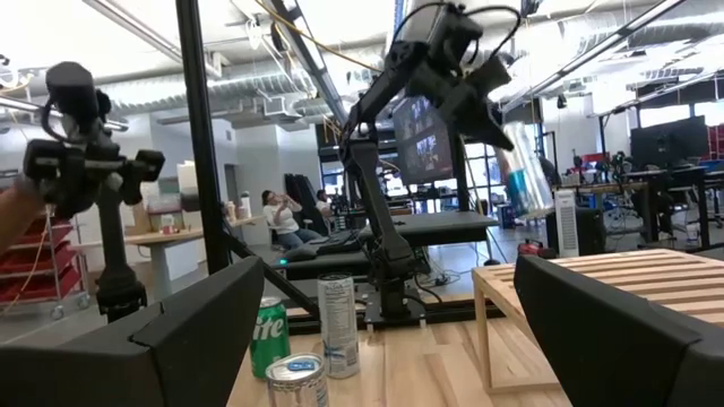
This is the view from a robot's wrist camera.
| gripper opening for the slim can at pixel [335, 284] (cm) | 5 |
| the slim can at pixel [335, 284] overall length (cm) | 16 |
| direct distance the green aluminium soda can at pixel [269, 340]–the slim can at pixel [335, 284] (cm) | 14 |
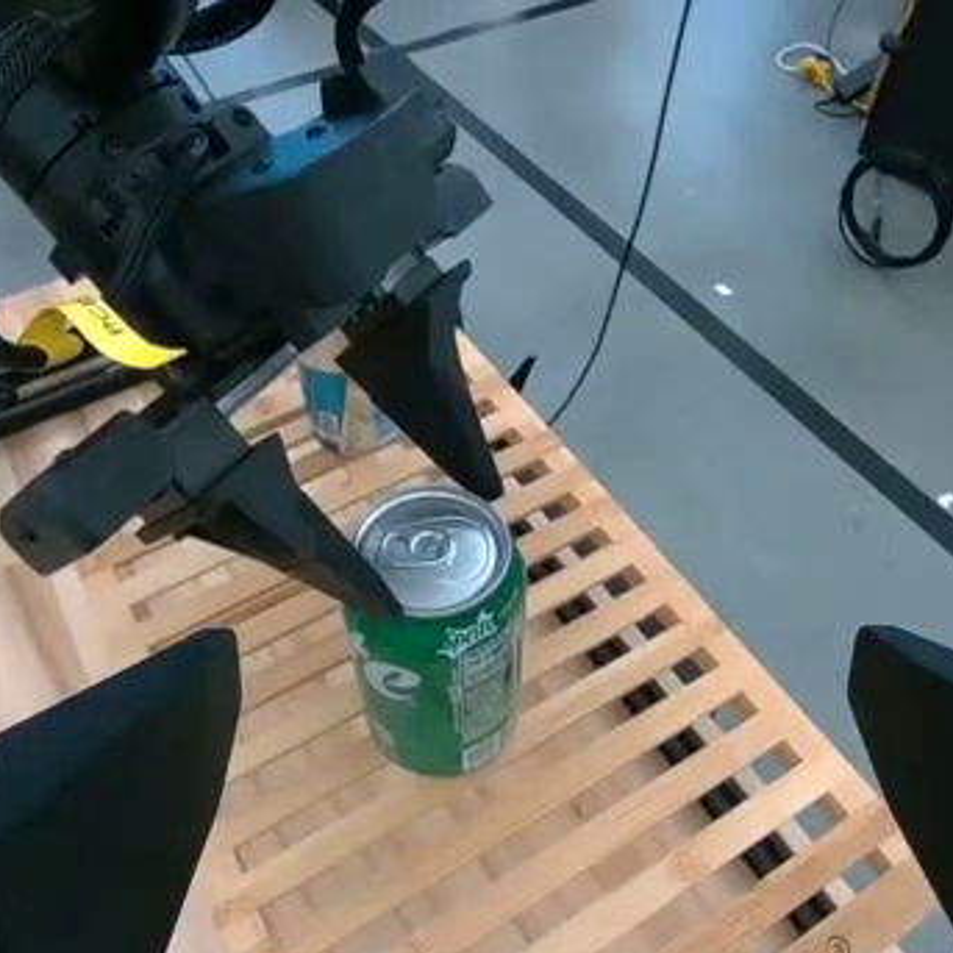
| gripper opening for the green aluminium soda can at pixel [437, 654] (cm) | 6 |
